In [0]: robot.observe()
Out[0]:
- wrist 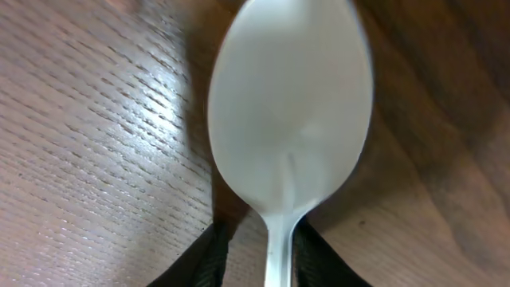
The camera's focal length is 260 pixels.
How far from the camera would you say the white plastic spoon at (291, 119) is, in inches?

The white plastic spoon at (291, 119) has a depth from the camera of 2.7 inches.

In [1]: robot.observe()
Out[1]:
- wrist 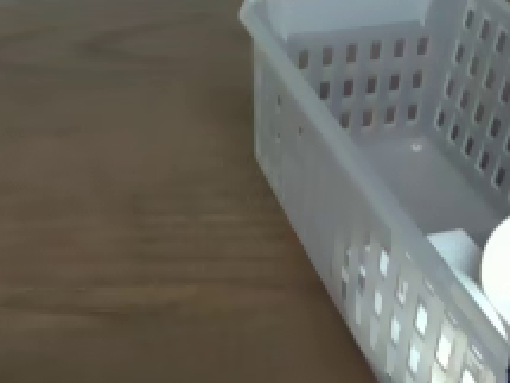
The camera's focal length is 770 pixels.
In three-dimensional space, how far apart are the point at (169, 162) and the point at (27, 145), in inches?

A string stretched from the point at (169, 162) to the point at (27, 145) would measure 3.2 inches.

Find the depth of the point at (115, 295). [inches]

The point at (115, 295) appears at a camera distance of 13.3 inches.

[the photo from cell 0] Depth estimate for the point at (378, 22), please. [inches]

The camera sees the point at (378, 22) at a depth of 2.4 inches.

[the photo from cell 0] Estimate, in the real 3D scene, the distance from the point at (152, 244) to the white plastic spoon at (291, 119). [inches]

The actual distance between the point at (152, 244) and the white plastic spoon at (291, 119) is close to 2.9 inches.

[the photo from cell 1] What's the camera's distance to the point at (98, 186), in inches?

The camera sees the point at (98, 186) at a depth of 15.5 inches.

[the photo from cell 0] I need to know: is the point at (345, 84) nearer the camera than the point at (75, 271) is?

yes

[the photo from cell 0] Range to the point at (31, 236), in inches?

The camera depth at the point at (31, 236) is 3.8 inches.

